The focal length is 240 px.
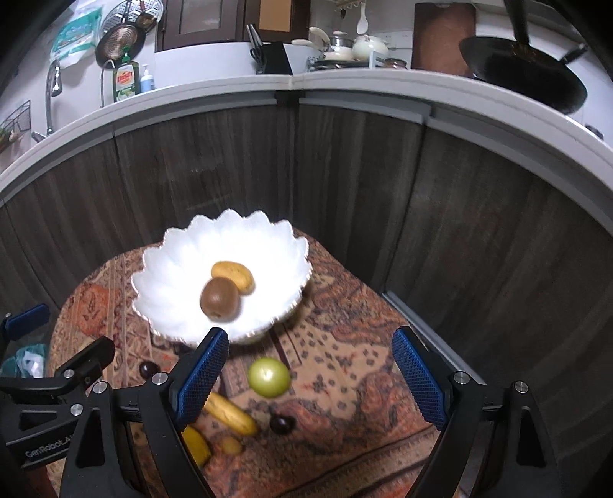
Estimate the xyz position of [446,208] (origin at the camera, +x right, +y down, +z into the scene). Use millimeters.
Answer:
(188, -75, 282)

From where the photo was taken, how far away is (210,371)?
0.281ft

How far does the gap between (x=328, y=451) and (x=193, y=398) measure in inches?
8.14

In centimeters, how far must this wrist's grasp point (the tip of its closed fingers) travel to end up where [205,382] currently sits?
6.7

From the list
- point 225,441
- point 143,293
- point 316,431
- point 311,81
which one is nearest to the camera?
point 225,441

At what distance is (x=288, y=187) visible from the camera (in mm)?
658

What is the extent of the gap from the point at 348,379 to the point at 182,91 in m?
0.592

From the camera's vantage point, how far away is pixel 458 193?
0.843 feet

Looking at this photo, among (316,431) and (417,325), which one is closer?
(316,431)

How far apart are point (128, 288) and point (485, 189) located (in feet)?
1.937

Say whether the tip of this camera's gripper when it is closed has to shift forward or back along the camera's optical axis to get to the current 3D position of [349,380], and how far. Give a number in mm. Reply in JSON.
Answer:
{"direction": "forward", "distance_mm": 132}

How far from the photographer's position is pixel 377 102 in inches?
11.83

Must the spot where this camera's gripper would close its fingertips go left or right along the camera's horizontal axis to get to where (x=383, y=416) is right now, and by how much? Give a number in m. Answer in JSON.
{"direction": "right", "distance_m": 0.083}

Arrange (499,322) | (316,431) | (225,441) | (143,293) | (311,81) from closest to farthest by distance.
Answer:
(225,441), (316,431), (499,322), (143,293), (311,81)

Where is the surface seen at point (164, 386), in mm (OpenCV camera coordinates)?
(-51, 44, 63)

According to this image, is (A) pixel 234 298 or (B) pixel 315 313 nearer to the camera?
(A) pixel 234 298

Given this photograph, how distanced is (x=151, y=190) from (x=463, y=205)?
61.5 centimetres

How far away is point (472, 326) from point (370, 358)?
0.566 ft

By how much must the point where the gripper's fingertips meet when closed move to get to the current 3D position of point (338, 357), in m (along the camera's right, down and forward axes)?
(0.035, 0.086, 0.159)

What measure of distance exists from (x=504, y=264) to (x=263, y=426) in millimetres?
348

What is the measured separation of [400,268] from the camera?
0.402 m

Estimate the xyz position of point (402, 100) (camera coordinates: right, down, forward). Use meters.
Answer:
(0.133, -0.235, 0.265)

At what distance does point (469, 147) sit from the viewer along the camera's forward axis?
216 millimetres

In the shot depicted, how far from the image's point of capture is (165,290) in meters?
0.333

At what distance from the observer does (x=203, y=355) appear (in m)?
0.085

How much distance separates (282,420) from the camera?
0.203m

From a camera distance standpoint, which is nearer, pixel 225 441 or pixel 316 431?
pixel 225 441
